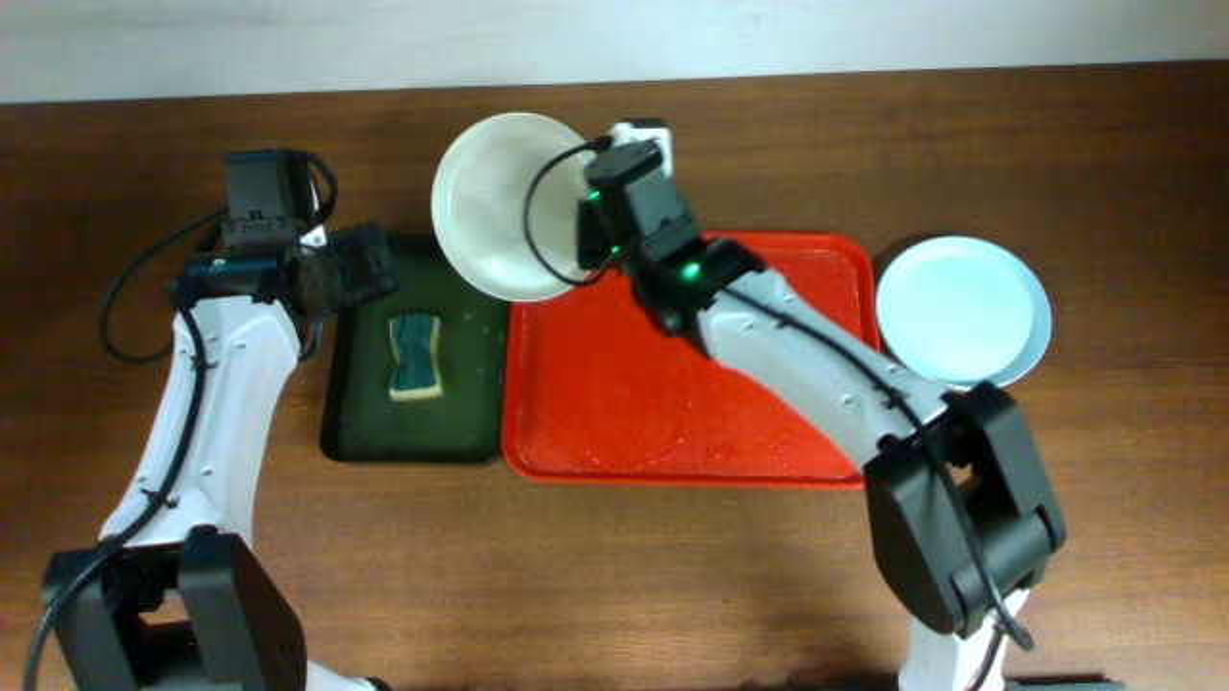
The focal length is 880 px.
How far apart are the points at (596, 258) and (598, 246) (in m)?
0.011
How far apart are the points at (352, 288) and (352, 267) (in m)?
0.018
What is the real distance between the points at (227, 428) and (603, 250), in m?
0.387
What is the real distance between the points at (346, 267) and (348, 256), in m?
0.010
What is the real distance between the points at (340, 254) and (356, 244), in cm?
1.5
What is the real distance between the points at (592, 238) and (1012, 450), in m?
0.411
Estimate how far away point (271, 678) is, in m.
0.450
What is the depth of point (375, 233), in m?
0.782
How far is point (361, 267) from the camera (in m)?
0.758
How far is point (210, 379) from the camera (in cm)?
50.6
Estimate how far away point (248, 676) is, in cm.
43.7
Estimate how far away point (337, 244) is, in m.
0.752
